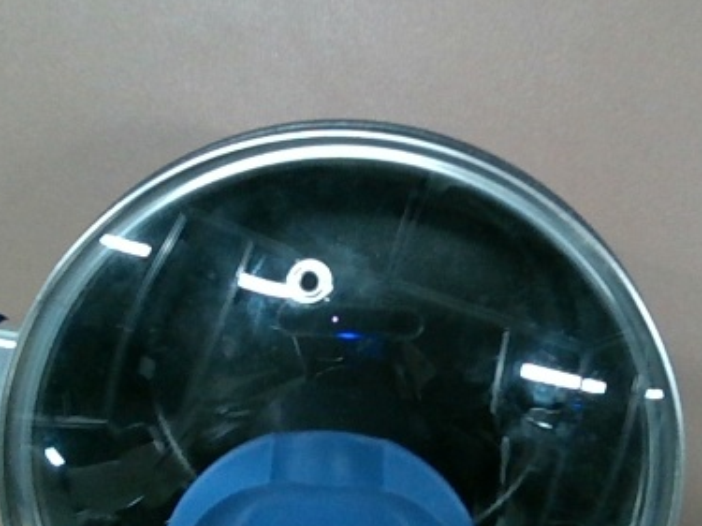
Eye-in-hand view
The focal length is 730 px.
Say whether the spot at x=437, y=442 is located less than 11 cm from the camera that shot this. Write 1 for yes and 0 for no. Answer: 0
Ranking the spot at x=442, y=485 and the spot at x=663, y=184 by distance from the camera, which comes out farther? Answer: the spot at x=663, y=184
Looking at this photo, what's the depth of the spot at x=375, y=4? Answer: 24.9 cm
Compute the depth of the spot at x=0, y=163 in camera coordinates. Answer: 26.3 cm
How far does the camera sit from the spot at x=461, y=326? Answer: 17.2 cm
Work out how far the spot at x=375, y=4 is from the spot at x=437, y=442. Answer: 15.5 cm
